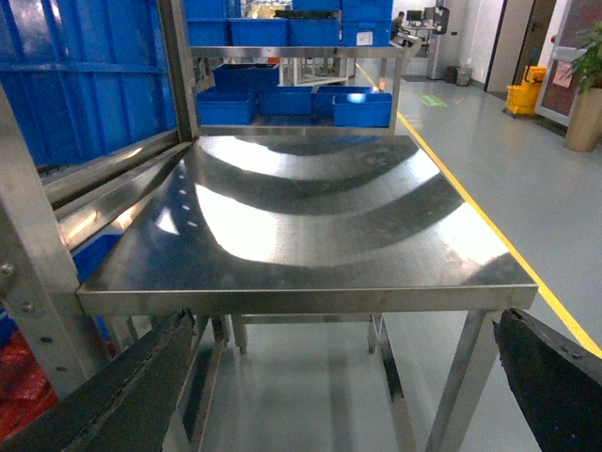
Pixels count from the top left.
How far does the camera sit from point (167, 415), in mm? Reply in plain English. The distance between the lens and point (167, 415) is 88 millimeters.
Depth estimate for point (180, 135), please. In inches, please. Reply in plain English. The estimated depth of point (180, 135) from the camera is 36.4 inches.
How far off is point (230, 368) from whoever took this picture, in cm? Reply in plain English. From the lens, point (230, 368) is about 132.4 centimeters away.
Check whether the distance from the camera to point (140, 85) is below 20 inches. No
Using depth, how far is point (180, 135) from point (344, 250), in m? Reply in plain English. The segment joining point (180, 135) and point (344, 250) has a length of 0.609 meters.
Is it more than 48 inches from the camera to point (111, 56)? No
